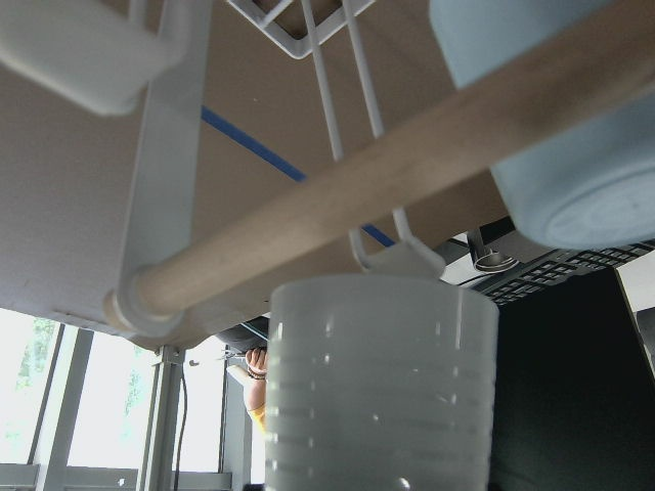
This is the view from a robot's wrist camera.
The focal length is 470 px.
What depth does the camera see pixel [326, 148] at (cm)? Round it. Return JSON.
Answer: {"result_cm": 33}
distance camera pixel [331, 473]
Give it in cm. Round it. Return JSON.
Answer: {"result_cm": 11}
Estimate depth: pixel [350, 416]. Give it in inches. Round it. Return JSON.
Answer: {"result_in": 4}
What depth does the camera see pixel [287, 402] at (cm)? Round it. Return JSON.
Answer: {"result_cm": 12}
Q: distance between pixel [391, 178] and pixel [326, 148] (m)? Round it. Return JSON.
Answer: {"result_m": 0.26}
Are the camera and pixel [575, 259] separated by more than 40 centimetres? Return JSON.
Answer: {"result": true}
